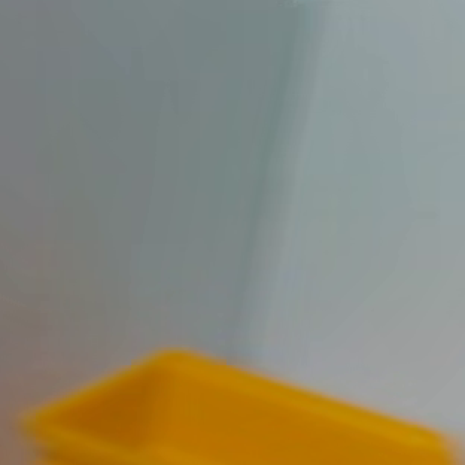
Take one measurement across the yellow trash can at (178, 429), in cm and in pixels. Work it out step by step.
Real size ≈ 21.3 cm
Opposite edges: (26, 429), (429, 429)
Size in the image = 429 - 26 = 403 px
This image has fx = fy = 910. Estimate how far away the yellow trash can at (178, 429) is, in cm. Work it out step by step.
Depth = focal length × real size / size in the image = 910 × 21.3 / 403 = 48.1 cm
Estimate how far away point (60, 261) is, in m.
0.55
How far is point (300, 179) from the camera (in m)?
0.77
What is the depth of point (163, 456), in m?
0.55
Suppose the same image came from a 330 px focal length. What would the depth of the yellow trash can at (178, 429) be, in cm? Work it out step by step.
Depth = focal length × real size / size in the image = 330 × 21.3 / 403 = 17.4 cm
